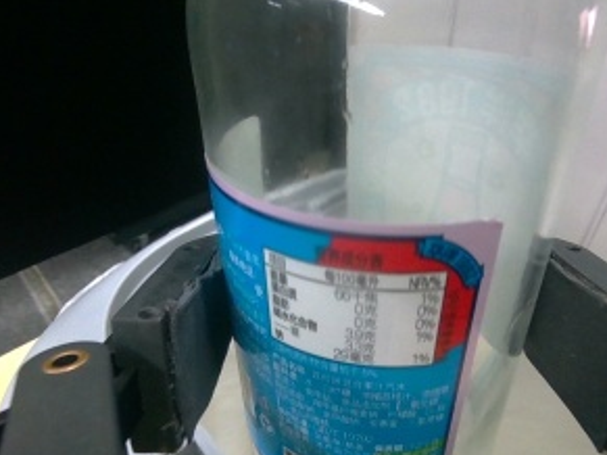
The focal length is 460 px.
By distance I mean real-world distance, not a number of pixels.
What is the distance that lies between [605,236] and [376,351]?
104 mm

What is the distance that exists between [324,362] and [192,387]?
26 millimetres

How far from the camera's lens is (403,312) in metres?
0.062

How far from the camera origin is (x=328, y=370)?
69 millimetres

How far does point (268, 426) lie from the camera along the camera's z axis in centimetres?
8.5

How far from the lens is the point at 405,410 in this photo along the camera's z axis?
70 millimetres

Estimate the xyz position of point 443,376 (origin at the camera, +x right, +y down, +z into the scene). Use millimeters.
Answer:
(22, 23, 68)

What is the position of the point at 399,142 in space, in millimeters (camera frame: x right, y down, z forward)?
(12, -11, 57)

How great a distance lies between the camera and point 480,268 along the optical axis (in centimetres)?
6.0

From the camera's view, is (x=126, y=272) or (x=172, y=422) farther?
(x=126, y=272)

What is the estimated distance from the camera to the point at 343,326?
0.064 metres

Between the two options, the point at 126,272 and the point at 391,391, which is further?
the point at 126,272

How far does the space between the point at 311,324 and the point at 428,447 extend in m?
0.032

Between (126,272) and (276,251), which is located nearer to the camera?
(276,251)

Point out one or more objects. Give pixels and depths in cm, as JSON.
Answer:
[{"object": "bottle", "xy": [351, 293], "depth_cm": 6.2}]

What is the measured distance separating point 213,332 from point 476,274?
5.0 cm

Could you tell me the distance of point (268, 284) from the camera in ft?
0.221

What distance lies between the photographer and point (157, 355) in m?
0.071
